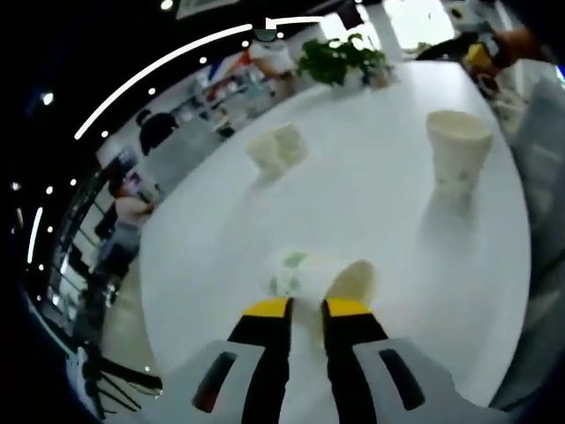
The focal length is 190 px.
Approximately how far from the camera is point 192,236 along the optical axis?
1.272 feet

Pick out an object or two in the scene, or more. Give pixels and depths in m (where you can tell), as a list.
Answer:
- glossy white table [371,194]: 0.244 m
- paper cup [322,281]
- upright cup [457,150]: 0.112 m

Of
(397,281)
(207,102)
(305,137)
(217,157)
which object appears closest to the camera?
(397,281)

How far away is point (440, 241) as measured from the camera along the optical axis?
0.157 m

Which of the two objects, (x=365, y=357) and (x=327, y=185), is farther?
(x=327, y=185)

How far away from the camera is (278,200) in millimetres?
326

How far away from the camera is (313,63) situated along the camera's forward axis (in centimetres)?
58.6

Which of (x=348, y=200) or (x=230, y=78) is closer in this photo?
(x=348, y=200)

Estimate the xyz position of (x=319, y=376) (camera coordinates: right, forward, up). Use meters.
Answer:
(0.015, 0.123, -0.142)

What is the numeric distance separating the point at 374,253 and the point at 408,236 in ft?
0.139

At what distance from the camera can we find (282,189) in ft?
1.133

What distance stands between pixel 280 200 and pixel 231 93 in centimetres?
551.6

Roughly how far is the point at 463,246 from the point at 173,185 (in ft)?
3.741

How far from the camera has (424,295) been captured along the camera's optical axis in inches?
5.28

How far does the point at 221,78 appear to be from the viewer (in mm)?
3861

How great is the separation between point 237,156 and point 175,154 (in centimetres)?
52.8

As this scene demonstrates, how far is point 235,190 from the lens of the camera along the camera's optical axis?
438mm

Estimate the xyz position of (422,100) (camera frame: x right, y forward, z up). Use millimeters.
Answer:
(364, 399, 354)
